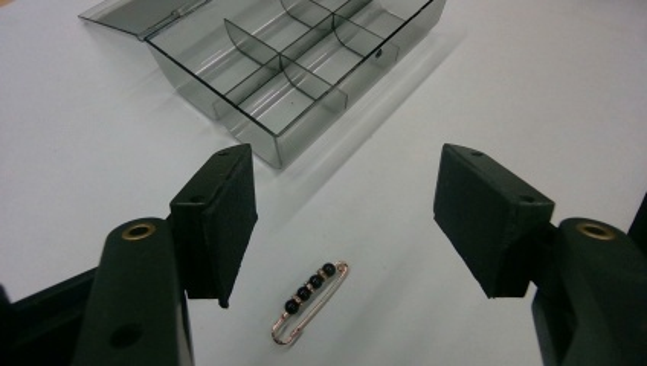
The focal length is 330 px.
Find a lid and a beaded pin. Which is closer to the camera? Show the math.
Lid: pixel (138, 17), depth ≈ 29.0 cm
Beaded pin: pixel (331, 269), depth ≈ 18.4 cm
Comparison: 18.4 < 29.0
Closer: beaded pin
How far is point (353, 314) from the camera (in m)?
0.18
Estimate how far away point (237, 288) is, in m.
0.18
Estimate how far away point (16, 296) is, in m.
0.18
